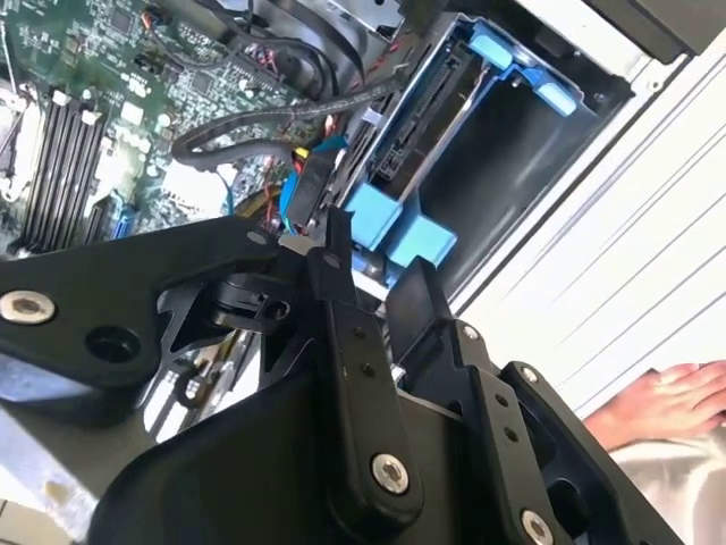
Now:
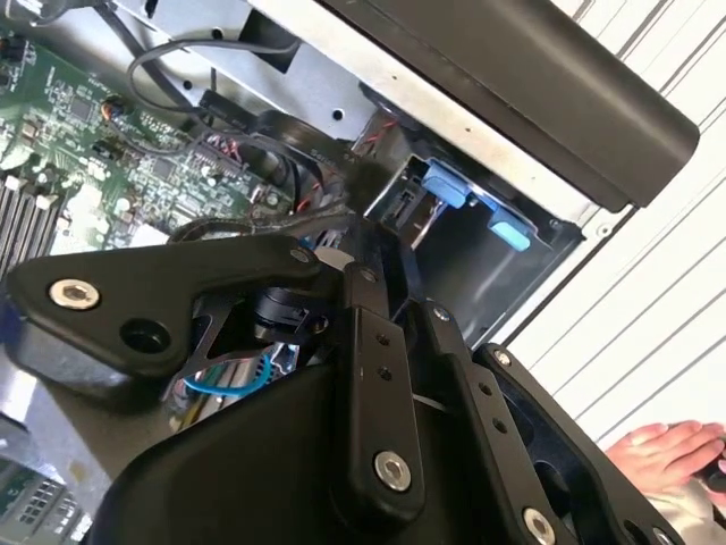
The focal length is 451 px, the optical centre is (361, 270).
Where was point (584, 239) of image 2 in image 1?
[633, 95]
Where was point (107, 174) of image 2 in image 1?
[147, 90]
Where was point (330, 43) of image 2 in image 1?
out of view
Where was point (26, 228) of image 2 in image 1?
[73, 147]
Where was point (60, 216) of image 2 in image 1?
[104, 135]
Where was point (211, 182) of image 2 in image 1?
[249, 94]
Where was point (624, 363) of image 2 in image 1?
[659, 287]
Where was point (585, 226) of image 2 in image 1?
[635, 80]
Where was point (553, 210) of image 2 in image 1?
[602, 63]
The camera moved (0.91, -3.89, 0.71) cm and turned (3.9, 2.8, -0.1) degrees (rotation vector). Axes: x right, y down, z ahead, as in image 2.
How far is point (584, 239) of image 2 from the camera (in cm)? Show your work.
Match in image 1: (633, 95)
Lens distortion: small
With the camera's turn undone = (633, 95) rotated by (-3.9, -2.8, 0.1) degrees = (598, 134)
Shift in y = 134 - 239 = -105 px
Pixels from centre = 134 - 270 = -136 px
Depth = (focal length * move down - pixels from centre * move ahead) / shift = (451 * (-3.89) - (-136) * 0.71) / (-105) = (-1754.39 - (-96.56)) / (-105) = -1657.83 / (-105) = 15.8 cm
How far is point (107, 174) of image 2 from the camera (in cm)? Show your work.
Match in image 1: (147, 90)
Lens distortion: small
With the camera's turn undone = (147, 90) rotated by (-3.9, -2.8, 0.1) degrees = (125, 120)
Shift in y = 120 - 174 = -54 px
Pixels from centre = 120 - 270 = -150 px
Depth = (focal length * move down - pixels from centre * move ahead) / shift = (451 * (-3.89) - (-150) * 0.71) / (-54) = (-1754.39 - (-106.5)) / (-54) = -1647.89 / (-54) = 30.5 cm
